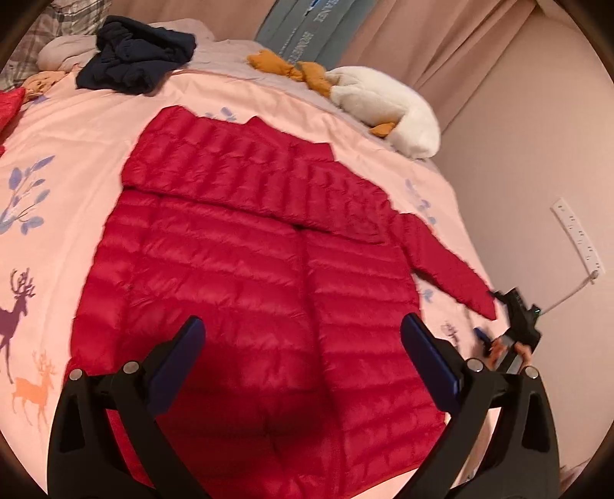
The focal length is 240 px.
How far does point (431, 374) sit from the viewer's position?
75mm

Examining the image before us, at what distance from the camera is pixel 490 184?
0.962 metres

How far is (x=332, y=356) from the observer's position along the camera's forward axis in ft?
0.637

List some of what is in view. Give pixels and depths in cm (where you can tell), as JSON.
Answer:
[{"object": "dark navy garment", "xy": [134, 58]}, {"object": "pink bed cover", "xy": [77, 134]}, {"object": "white plush duck", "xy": [388, 108], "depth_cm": 64.0}, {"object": "white power strip", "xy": [580, 238]}]

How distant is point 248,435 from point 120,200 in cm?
25.5

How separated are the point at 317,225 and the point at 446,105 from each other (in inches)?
59.12

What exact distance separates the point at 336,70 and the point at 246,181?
2.190 feet

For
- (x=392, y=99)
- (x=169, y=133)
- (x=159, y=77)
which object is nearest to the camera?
(x=169, y=133)

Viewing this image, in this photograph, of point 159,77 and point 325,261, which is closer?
point 325,261

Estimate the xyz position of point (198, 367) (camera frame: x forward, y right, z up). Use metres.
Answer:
(0.142, -0.075, -0.083)

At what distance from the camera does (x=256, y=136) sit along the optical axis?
1.222 feet

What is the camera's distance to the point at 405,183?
2.270 ft

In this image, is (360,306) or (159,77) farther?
(159,77)

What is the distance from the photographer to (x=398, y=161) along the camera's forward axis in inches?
26.61

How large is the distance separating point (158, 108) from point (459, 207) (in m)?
1.435

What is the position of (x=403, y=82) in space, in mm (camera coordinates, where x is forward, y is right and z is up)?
(1029, 574, 976)

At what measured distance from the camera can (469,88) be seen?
96.3cm

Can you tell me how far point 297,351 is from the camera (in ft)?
0.603
